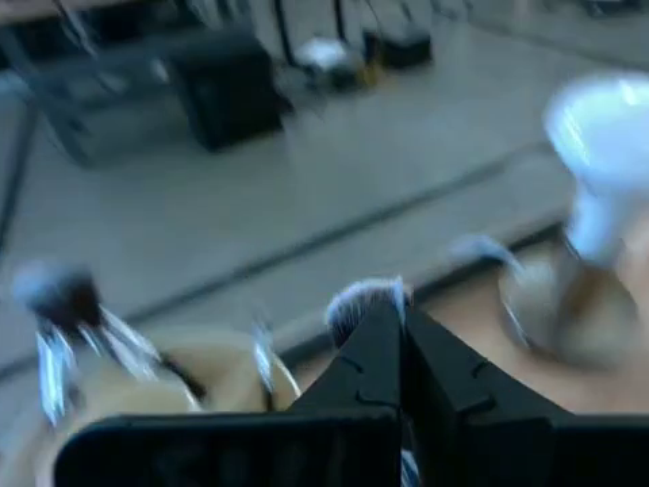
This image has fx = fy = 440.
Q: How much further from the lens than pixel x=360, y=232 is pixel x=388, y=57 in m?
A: About 1.22m
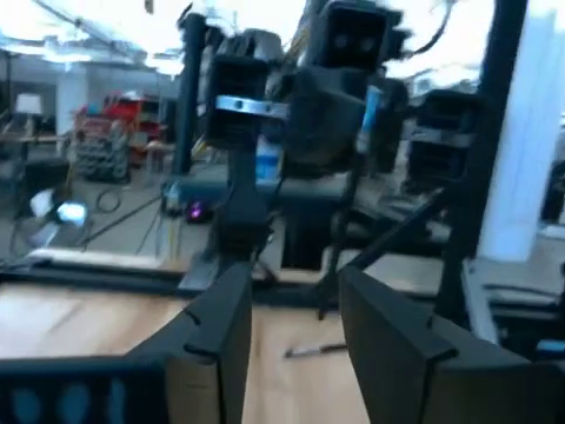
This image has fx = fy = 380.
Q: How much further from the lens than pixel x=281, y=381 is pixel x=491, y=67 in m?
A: About 0.13m
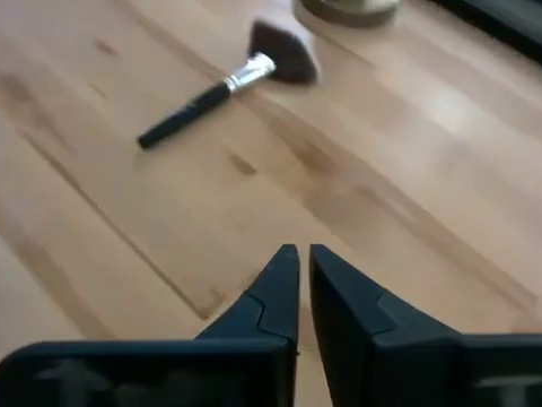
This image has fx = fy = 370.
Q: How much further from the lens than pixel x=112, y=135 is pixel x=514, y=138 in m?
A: About 0.04m
